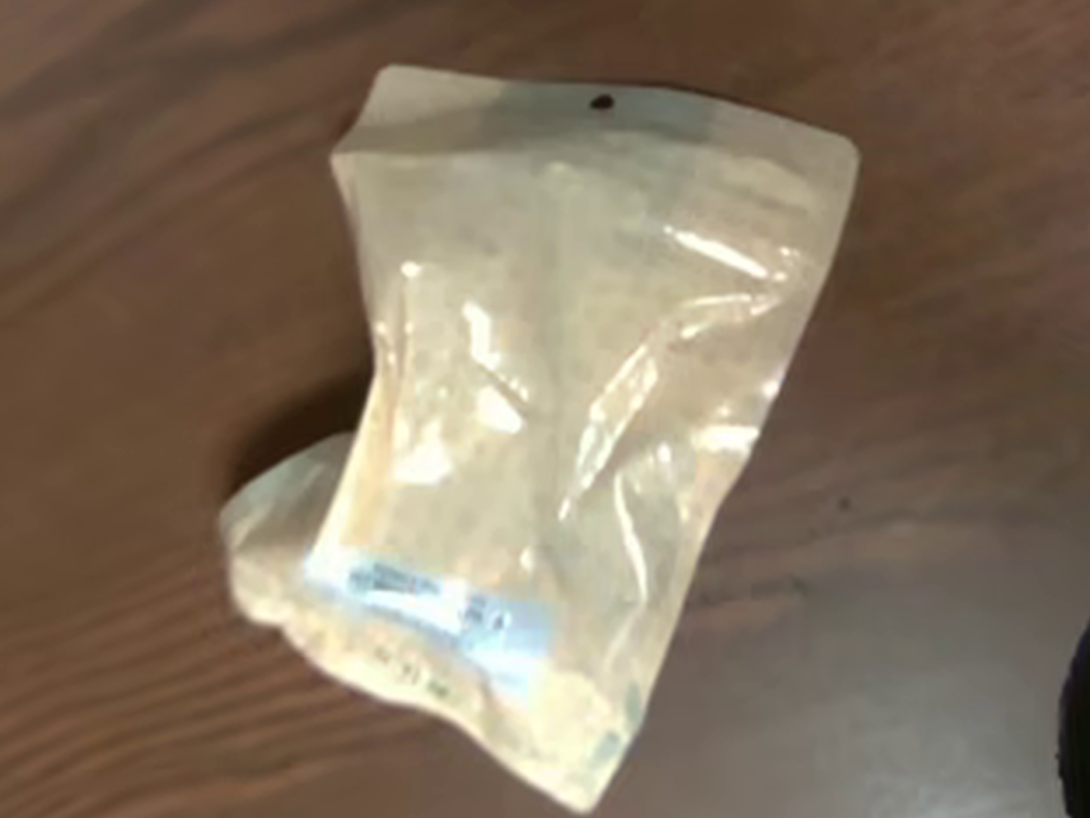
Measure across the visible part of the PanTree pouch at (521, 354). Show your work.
Actual size ≈ 21.1 cm
Edge pixels: (379, 698), (632, 87)
Apparent size = √((632 - 379)² + (698 - 87)²) = 661 px
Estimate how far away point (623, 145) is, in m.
0.34
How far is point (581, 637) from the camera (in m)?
0.33
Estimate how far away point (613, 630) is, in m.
0.33
